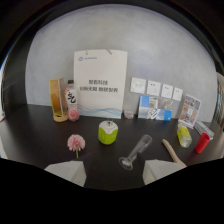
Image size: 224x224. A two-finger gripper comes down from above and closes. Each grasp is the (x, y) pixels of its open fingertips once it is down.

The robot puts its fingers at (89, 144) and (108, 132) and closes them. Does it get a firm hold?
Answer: No

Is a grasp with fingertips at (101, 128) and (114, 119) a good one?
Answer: No

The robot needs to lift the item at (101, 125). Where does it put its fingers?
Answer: [[96, 129], [120, 130]]

